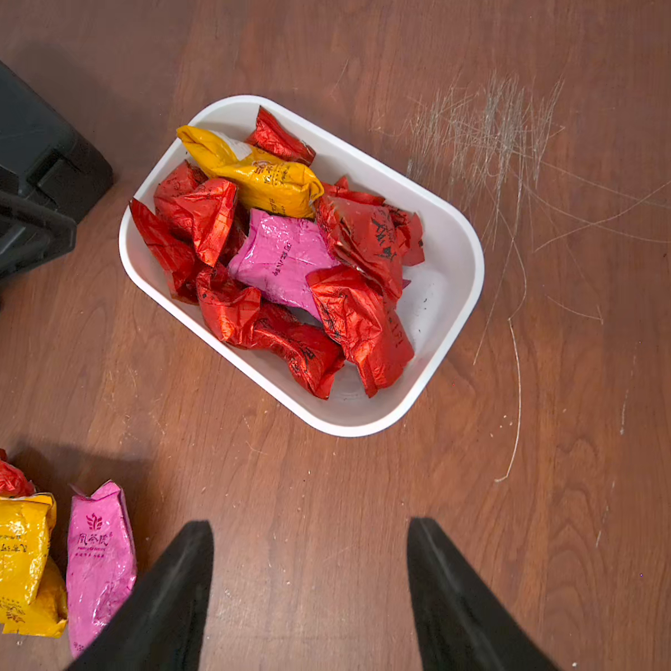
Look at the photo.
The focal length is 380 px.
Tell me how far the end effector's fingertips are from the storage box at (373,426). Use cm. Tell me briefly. 13.6 centimeters away.
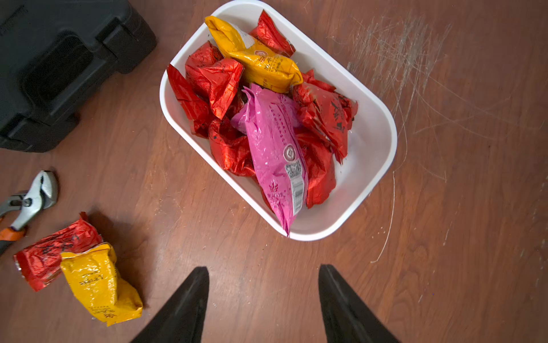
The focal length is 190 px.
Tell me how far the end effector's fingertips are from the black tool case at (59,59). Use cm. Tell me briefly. 33.8 centimeters away.
